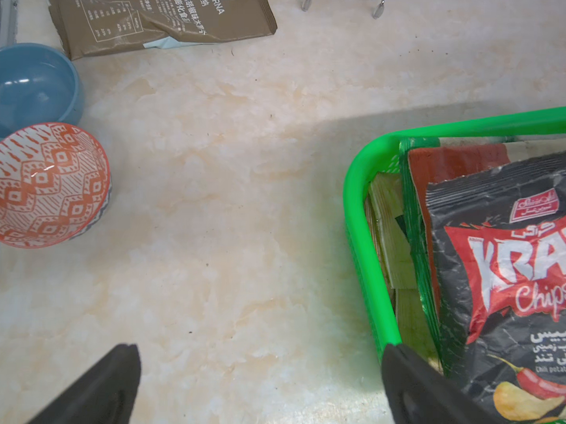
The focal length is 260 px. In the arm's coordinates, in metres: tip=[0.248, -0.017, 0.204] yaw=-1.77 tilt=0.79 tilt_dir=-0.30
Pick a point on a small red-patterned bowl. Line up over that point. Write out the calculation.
Small red-patterned bowl: pixel (41, 185)
Going straight down, the gripper lands at: (235, 312)
Error right in the image ≈ -0.205 m
Error up in the image ≈ 0.119 m
Image right, in the arm's axes = (cos(yaw), sin(yaw)) = (cos(-1.77), sin(-1.77)) = (-0.198, -0.980)
Image up, in the arm's axes = (-sin(yaw), cos(yaw)) = (0.980, -0.198)
Move = error right × image right + error up × image up = -0.205 × (-0.198, -0.980) + 0.119 × (0.980, -0.198) = (0.157, 0.177) m
New position = tip + move = (0.248, -0.017) + (0.157, 0.177) = (0.405, 0.160) m
Length of the move = √(0.157² + 0.177²) = 0.237 m
Lined up before moving (within 0.02 m)? 0.237 ≥ 0.02, so no
